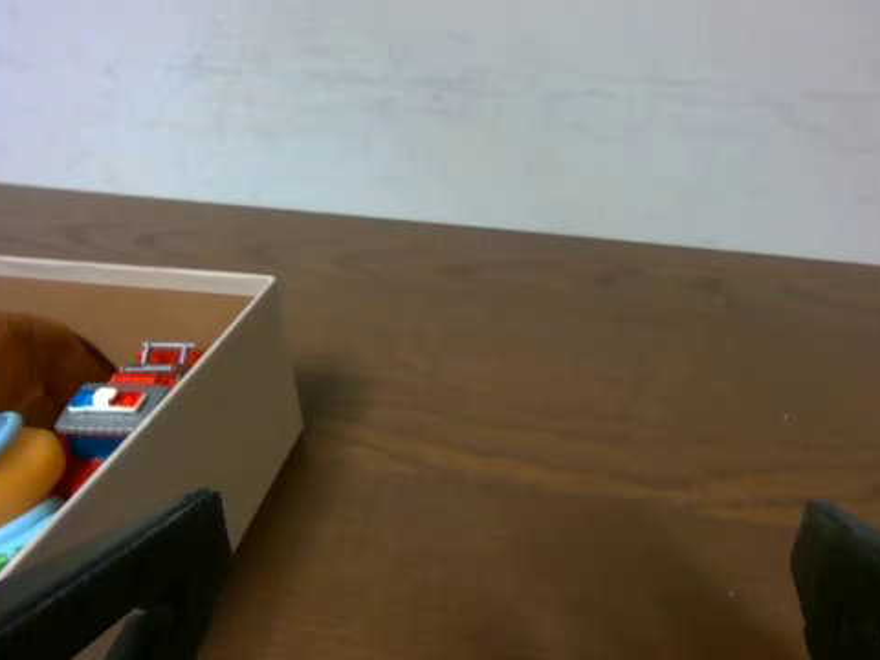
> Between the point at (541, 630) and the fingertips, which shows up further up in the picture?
In the picture, the fingertips appear further up.
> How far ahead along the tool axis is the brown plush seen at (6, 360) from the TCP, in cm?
Still 16.0 cm.
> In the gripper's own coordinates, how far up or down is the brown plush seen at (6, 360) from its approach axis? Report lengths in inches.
Move 2.0 in down.
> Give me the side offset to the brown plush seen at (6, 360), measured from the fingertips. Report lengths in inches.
Close to 8.8 in to the left.
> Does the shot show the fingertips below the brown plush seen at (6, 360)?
Yes.
